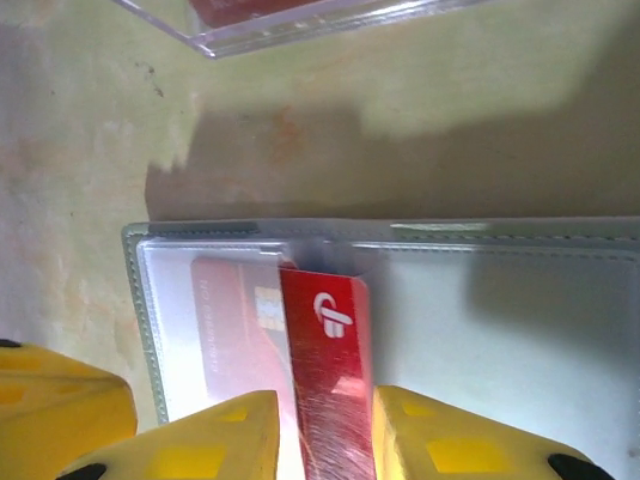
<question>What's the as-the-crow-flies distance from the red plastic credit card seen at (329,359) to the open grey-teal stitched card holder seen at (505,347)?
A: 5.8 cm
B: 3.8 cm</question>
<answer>B: 3.8 cm</answer>
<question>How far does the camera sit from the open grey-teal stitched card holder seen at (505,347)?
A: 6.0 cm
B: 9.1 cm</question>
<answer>B: 9.1 cm</answer>
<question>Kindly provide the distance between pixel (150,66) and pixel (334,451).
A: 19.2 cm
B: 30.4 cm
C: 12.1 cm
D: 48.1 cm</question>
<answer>C: 12.1 cm</answer>
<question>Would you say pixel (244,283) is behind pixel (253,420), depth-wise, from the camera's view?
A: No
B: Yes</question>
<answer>B: Yes</answer>
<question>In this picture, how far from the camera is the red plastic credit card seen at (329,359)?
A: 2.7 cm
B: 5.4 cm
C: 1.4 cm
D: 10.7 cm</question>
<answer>D: 10.7 cm</answer>
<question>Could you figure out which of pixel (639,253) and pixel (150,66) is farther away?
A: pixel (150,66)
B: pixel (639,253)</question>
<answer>A: pixel (150,66)</answer>
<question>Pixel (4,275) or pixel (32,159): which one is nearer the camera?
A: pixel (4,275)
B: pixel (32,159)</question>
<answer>B: pixel (32,159)</answer>
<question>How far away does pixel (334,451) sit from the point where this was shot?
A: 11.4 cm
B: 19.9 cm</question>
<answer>A: 11.4 cm</answer>
